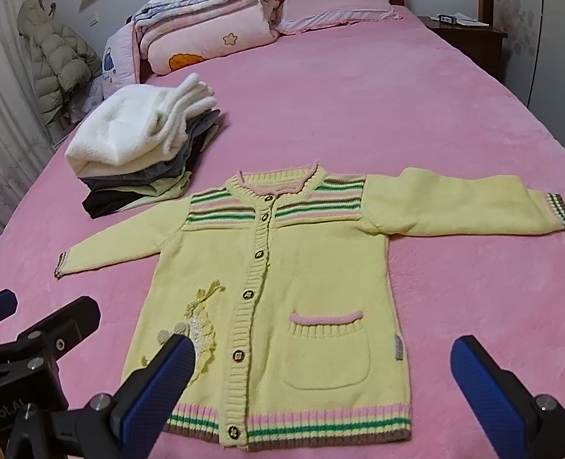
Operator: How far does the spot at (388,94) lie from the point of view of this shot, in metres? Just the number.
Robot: 0.615
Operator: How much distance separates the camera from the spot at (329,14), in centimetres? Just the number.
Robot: 121.6
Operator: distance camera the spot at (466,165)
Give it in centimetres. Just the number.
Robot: 40.1
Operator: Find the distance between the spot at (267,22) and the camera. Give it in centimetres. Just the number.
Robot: 113.8
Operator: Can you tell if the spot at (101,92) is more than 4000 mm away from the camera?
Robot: No.
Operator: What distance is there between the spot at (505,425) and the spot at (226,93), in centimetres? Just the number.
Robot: 94.7
